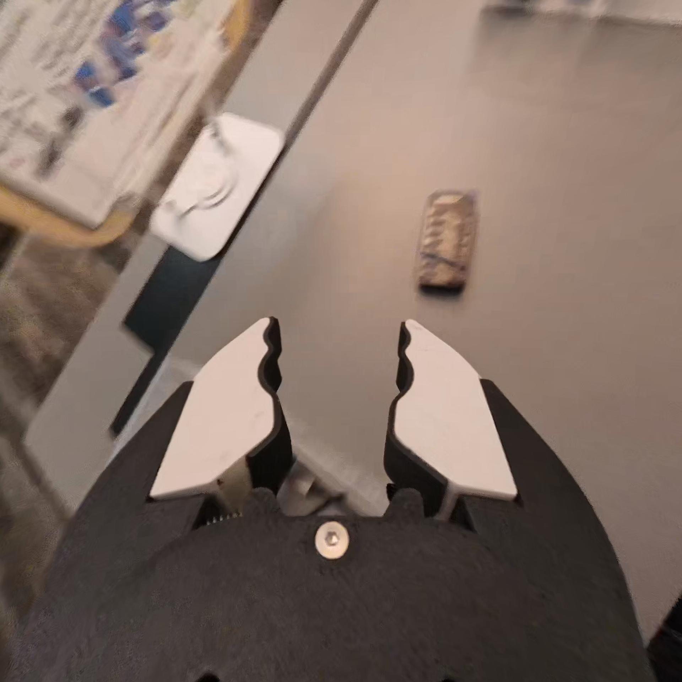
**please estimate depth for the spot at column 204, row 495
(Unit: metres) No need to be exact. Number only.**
0.06

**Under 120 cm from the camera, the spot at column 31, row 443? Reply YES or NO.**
YES

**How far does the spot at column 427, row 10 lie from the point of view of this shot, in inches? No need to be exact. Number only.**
15

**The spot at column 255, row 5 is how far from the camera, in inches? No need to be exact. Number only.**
63

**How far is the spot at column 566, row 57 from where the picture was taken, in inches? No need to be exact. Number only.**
13

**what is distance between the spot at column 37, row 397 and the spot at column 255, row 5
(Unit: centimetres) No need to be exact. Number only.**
254

